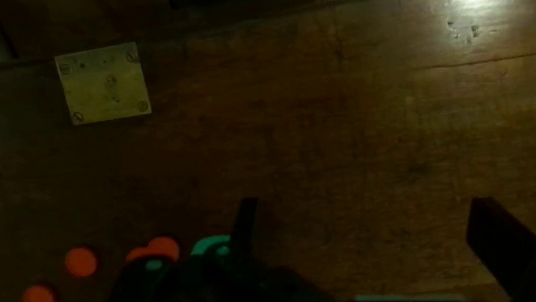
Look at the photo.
Prompt: Should a centred tool travel towards or away from the right side of the frame to grab the orange disc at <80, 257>?
Response: away from

Prompt: In a smallest-to-largest lineup, would putting the brass plate at <99, 73> before the orange disc be a mistake?
Response: yes

